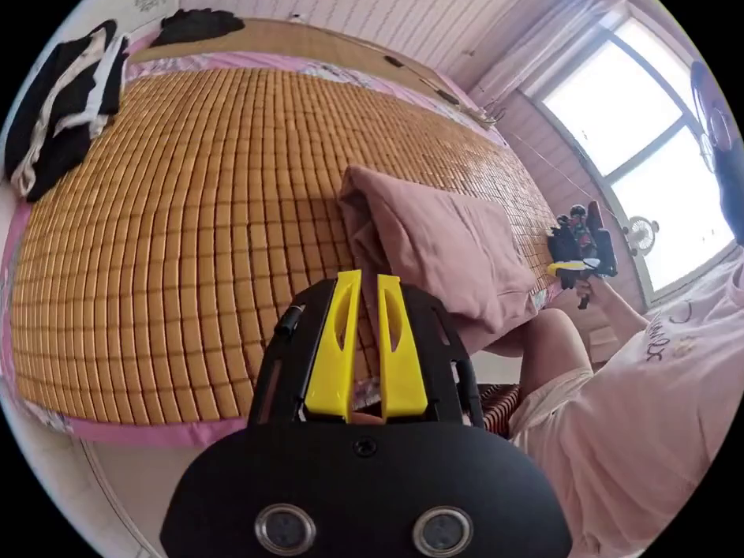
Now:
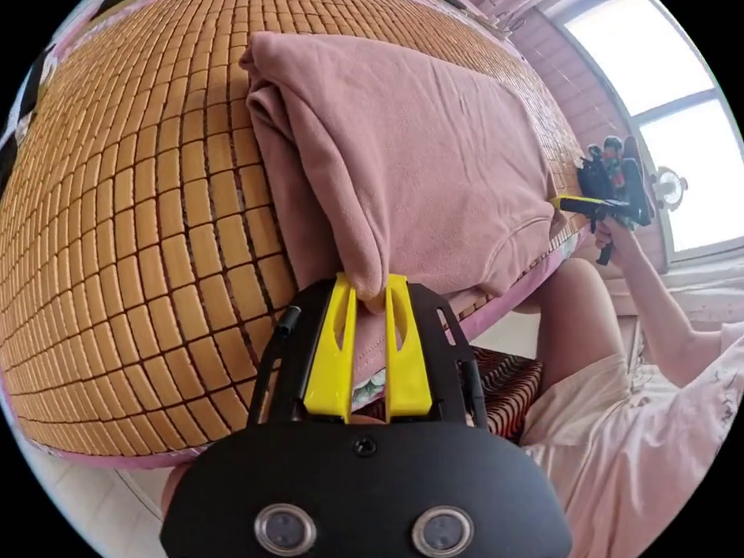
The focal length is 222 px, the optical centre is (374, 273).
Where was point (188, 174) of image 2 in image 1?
[307, 238]
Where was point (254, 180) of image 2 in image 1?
[344, 249]
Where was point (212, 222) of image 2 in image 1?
[323, 267]
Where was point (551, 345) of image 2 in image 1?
[528, 372]
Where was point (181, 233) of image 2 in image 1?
[304, 270]
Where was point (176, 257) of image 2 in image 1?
[301, 282]
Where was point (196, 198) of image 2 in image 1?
[313, 253]
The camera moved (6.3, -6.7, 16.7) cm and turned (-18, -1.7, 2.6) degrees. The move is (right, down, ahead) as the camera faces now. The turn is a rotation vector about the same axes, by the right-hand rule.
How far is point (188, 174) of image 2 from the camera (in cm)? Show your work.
Match in image 1: (307, 238)
Lens distortion: too large to triangulate
Depth ~ 14.3 cm
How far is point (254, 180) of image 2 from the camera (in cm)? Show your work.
Match in image 1: (344, 249)
Lens distortion: too large to triangulate
Depth ~ 16.9 cm
